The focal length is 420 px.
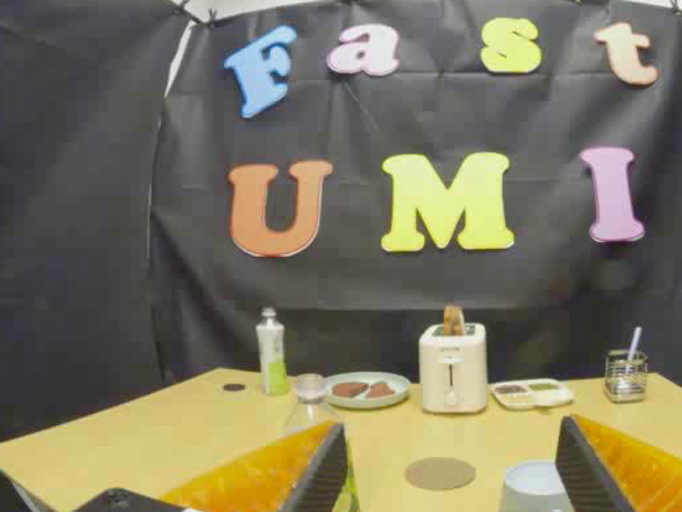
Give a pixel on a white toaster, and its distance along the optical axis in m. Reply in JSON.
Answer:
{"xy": [453, 368], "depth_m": 0.729}

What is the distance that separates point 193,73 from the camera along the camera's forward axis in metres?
1.30

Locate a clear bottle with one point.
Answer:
[347, 507]

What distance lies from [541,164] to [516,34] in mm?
531

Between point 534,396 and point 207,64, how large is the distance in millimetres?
1535

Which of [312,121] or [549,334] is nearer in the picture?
[549,334]

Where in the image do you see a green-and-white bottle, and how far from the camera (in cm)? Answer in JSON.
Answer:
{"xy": [272, 352], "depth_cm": 91.4}

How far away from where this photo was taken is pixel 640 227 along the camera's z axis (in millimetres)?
916

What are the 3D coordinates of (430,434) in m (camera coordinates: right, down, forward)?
(0.134, 0.348, 0.648)

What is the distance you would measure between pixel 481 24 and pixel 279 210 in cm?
92.9

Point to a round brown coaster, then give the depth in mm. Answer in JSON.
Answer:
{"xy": [440, 473], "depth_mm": 489}

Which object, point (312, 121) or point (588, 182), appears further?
point (312, 121)

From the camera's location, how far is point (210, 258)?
1225 millimetres

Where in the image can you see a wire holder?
(625,375)

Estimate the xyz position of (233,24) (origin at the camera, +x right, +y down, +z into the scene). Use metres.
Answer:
(-0.480, -0.981, 1.338)

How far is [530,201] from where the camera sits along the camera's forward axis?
1022 mm

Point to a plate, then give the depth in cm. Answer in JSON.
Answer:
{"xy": [368, 389], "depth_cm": 88.7}

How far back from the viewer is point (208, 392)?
90.7cm

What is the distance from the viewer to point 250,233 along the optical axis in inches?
47.85

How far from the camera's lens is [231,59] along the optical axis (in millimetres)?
1313

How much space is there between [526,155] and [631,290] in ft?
1.69

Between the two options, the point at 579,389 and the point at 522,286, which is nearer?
the point at 579,389

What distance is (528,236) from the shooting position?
1013mm
